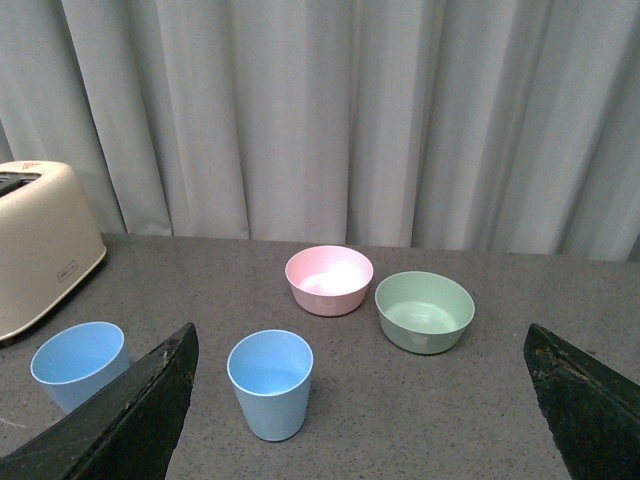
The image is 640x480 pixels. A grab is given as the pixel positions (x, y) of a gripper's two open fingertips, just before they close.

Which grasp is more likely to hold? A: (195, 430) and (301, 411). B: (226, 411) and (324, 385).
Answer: B

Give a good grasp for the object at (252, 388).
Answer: [[223, 388], [319, 375]]

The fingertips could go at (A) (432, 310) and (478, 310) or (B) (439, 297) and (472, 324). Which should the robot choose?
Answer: A

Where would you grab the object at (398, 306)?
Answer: [[437, 321], [489, 331]]

